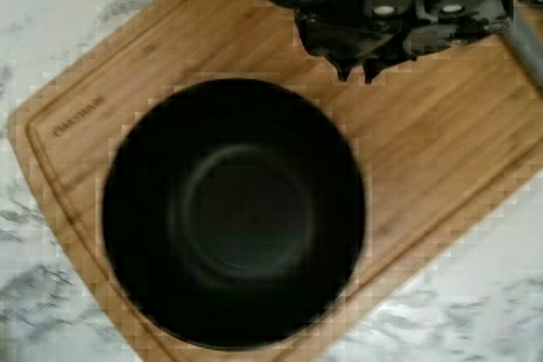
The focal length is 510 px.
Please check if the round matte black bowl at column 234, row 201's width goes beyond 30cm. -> No.
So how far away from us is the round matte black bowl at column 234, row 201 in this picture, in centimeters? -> Approx. 38.3cm.
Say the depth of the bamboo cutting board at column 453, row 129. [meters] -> Approx. 0.378m.
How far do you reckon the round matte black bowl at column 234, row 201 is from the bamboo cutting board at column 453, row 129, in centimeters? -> Approx. 17.2cm.
